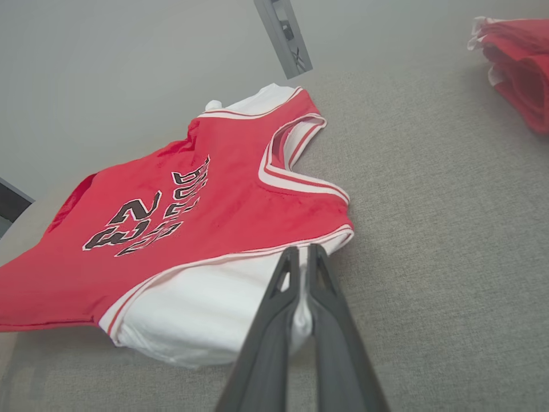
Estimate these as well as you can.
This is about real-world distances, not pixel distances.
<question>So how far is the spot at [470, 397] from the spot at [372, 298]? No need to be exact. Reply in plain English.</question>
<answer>My estimate is 7 cm.</answer>
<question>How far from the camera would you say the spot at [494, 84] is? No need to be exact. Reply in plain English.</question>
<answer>It's roughly 24 cm from the lens.</answer>
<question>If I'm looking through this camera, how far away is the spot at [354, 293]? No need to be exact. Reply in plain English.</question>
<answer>Roughly 19 cm.</answer>
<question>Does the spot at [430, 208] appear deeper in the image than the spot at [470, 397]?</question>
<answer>yes</answer>
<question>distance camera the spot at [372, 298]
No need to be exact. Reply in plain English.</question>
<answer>About 18 cm from the camera.</answer>
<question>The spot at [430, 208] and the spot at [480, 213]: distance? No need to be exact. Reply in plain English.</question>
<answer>Roughly 3 cm.</answer>
